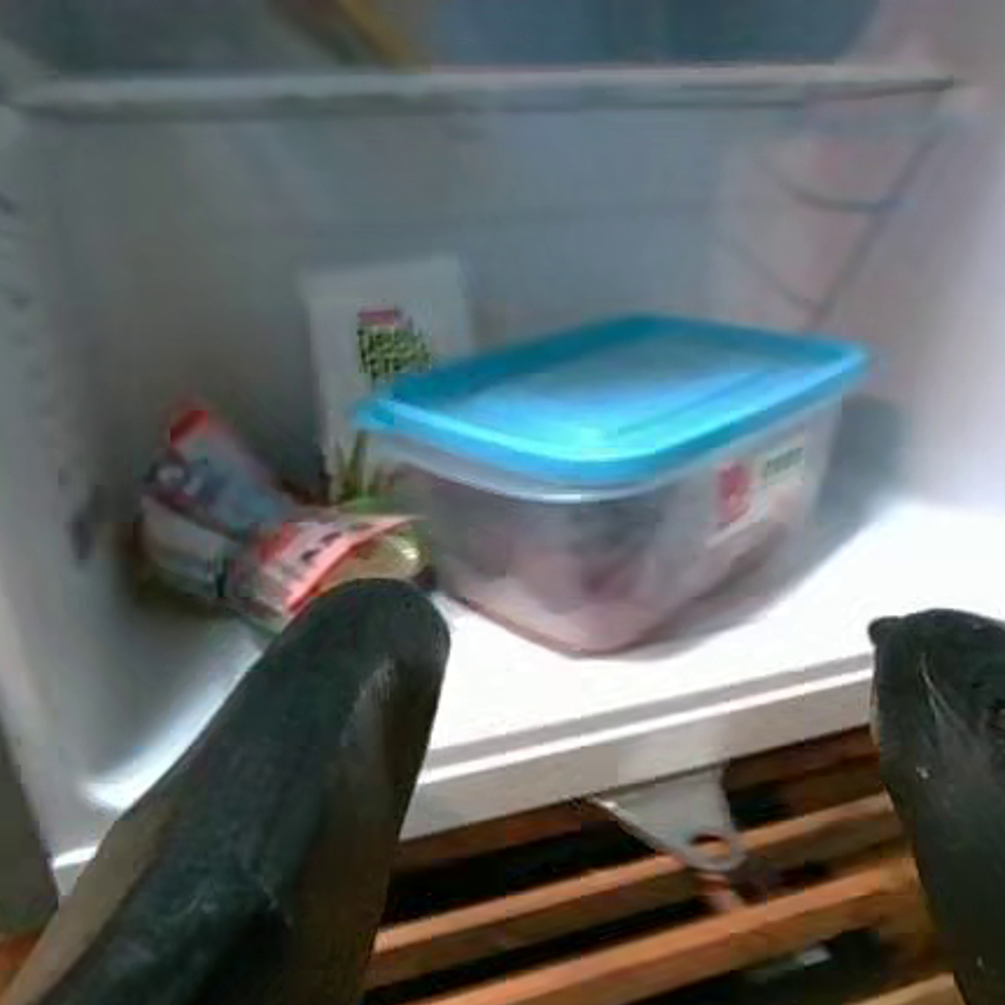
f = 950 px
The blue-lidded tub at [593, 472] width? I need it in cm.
16.6
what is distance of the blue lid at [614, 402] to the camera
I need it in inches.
12.8
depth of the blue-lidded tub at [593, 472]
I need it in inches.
10.9
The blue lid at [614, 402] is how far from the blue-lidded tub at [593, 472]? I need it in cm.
5.6
